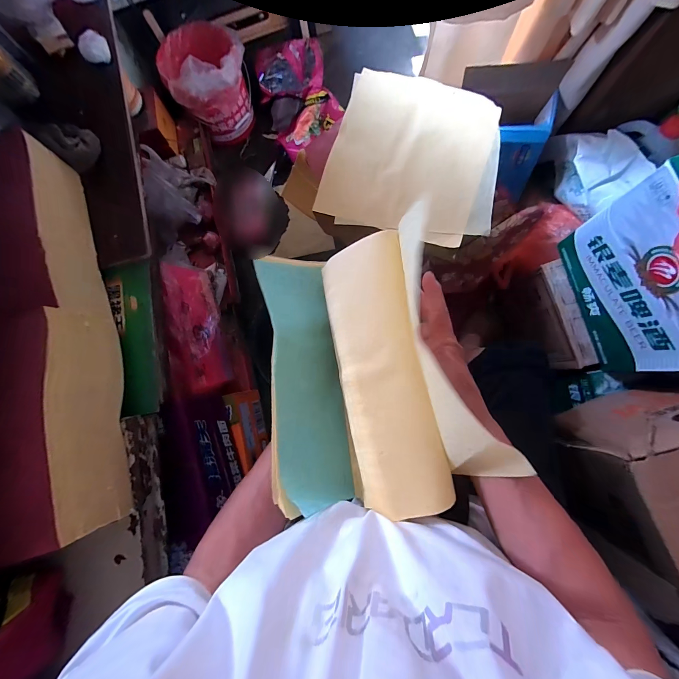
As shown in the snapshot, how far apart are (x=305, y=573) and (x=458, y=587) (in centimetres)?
10.6

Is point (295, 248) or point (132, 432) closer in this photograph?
point (132, 432)

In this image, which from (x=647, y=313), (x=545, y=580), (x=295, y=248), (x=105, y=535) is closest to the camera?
(x=545, y=580)

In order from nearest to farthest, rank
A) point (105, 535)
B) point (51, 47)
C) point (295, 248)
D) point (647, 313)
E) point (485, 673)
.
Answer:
point (485, 673) < point (105, 535) < point (647, 313) < point (51, 47) < point (295, 248)

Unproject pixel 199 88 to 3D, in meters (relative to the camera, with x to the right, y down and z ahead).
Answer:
(-0.395, -0.708, 0.841)

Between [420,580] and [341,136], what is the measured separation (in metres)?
0.663

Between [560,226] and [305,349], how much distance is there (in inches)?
28.62

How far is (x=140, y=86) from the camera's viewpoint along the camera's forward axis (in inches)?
34.61

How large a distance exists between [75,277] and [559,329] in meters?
0.889

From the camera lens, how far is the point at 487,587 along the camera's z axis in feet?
0.637

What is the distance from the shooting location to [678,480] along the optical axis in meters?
0.352

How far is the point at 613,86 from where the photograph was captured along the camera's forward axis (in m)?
0.606

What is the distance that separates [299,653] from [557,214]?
953 millimetres

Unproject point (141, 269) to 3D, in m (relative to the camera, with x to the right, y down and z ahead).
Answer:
(-0.339, -0.120, 0.510)

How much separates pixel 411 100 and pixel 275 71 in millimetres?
886

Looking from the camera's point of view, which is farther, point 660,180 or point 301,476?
point 660,180

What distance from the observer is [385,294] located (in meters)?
0.315

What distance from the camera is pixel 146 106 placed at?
0.860 metres

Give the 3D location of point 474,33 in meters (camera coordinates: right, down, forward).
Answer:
(0.273, -0.619, 0.604)

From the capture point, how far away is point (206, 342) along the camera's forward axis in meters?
0.753

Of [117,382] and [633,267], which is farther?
[633,267]

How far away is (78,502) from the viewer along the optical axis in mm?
338

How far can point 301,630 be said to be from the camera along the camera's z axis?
17.8 centimetres
